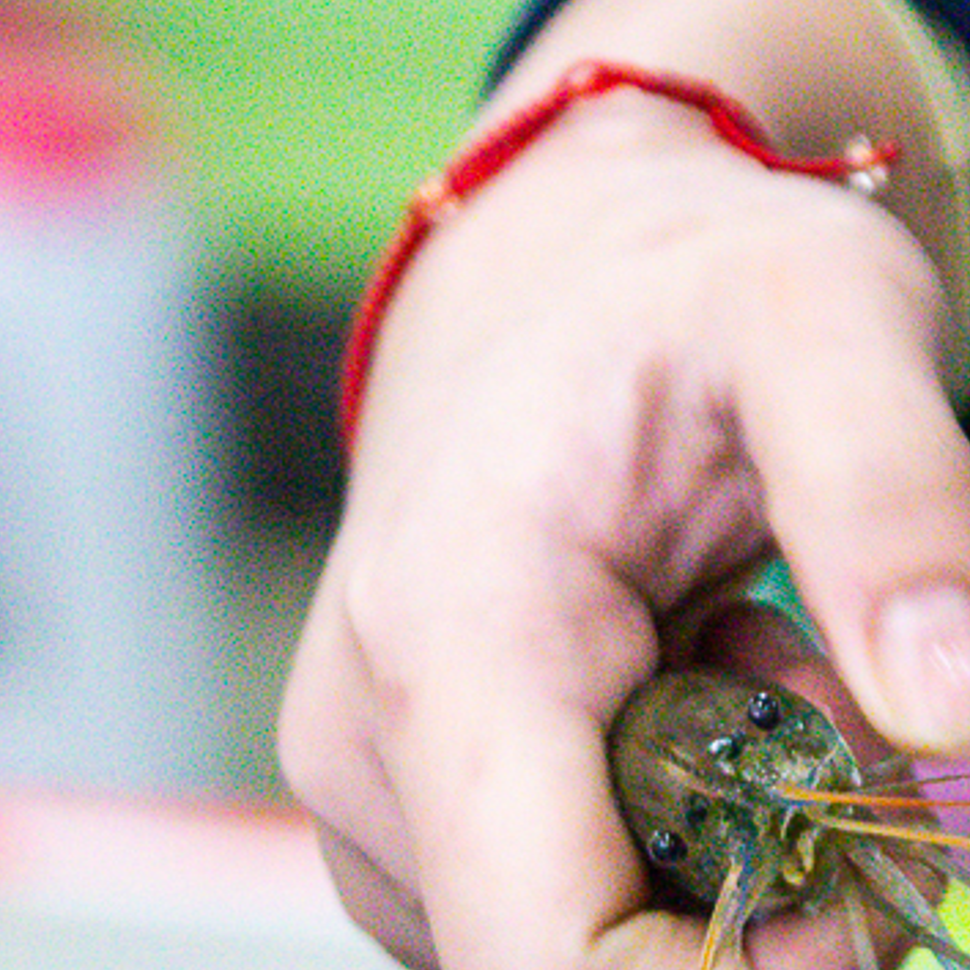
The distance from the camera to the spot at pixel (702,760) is 0.299 m.
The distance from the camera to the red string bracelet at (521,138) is 0.328 m.
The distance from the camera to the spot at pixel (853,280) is 0.292 m.
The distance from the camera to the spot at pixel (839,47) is 0.334 m.
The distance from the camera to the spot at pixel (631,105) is 0.322 m.
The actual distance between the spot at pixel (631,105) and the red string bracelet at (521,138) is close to 0.015 m.
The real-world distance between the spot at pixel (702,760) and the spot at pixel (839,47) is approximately 0.092 m.
